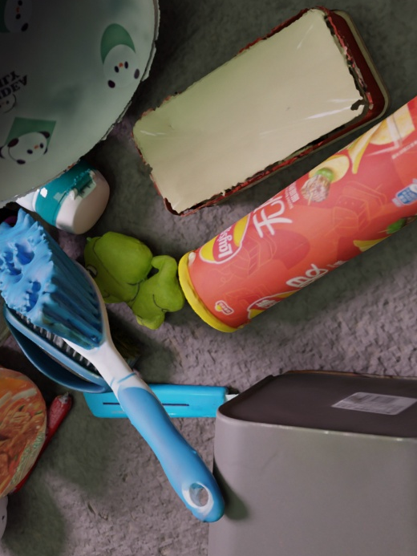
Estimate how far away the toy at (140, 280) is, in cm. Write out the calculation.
Edges: (83, 253), (184, 305)
True size parallel to the image plane: about 9.7 cm
Apparent size = sqrt((184 - 83)^2 + (305 - 253)^2) = 114 px
Focal length: about 740 px
Distance = focal length * true size / apparent size = 740 * 9.7 / 114 = 63.0 cm
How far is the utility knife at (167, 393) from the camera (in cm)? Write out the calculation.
Edges: (83, 396), (233, 396)
True size parallel to the image plane: about 13.2 cm
Apparent size = 233 - 83 = 150 px
Distance = focal length * true size / apparent size = 740 * 13.2 / 150 = 65.1 cm
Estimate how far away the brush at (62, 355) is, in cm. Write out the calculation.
Edges: (4, 306), (108, 392)
True size parallel to the image plane: about 12.3 cm
Apparent size = sqrt((108 - 4)^2 + (392 - 306)^2) = 135 px
Distance = focal length * true size / apparent size = 740 * 12.3 / 135 = 67.4 cm
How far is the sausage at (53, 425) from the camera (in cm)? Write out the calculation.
Edges: (71, 395), (14, 491)
True size parallel to the image plane: about 11.2 cm
Apparent size = sqrt((71 - 14)^2 + (491 - 395)^2) = 112 px
Distance = focal length * true size / apparent size = 740 * 11.2 / 112 = 74.0 cm
